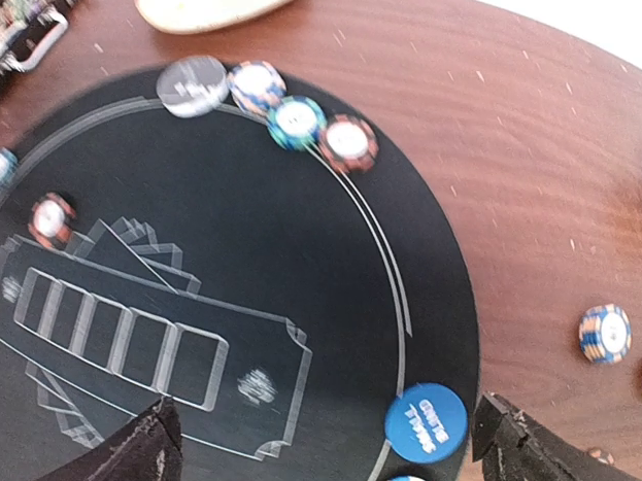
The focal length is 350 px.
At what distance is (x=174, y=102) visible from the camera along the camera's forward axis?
0.840 ft

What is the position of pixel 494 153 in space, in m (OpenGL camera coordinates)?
(0.137, 0.068, -0.248)

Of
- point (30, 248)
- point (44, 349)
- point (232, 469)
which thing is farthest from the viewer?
point (30, 248)

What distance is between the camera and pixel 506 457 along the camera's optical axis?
0.244ft

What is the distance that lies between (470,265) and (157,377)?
213 mm

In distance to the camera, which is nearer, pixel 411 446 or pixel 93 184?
pixel 411 446

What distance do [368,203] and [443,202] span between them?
0.054 meters

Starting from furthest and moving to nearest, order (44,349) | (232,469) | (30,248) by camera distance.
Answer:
(30,248) → (44,349) → (232,469)

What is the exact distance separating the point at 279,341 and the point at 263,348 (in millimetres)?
11

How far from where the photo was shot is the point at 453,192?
0.235m

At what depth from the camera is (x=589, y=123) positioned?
0.266m

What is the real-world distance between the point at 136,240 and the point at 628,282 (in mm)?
383

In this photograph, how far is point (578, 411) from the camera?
17.8cm

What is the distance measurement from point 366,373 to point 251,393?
67 millimetres

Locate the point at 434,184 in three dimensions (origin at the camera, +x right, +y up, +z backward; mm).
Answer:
(80, 39, -236)

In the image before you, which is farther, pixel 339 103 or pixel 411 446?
pixel 339 103

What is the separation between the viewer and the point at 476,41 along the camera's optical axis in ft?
0.978

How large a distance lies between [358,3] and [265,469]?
420 mm

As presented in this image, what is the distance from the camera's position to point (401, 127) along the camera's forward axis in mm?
254

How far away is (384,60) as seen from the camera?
28.2cm

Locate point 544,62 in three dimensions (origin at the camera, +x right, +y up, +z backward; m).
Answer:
(0.245, 0.195, -0.294)

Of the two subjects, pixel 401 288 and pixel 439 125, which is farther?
pixel 439 125

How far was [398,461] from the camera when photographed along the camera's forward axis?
0.172 metres
